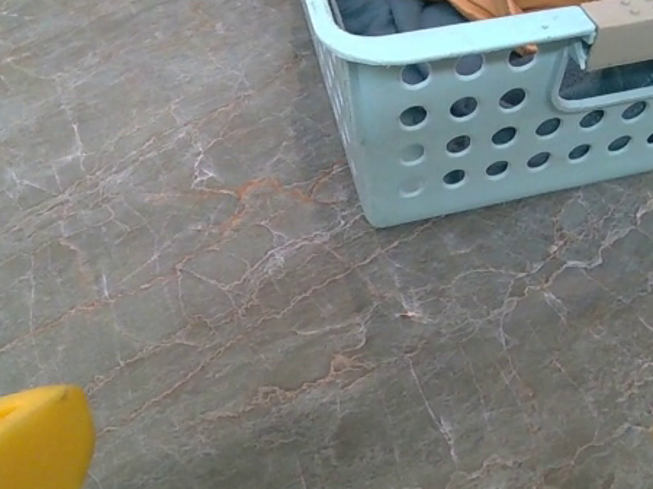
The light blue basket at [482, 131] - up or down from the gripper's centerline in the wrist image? up
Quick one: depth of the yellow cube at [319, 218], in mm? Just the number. yellow cube not found
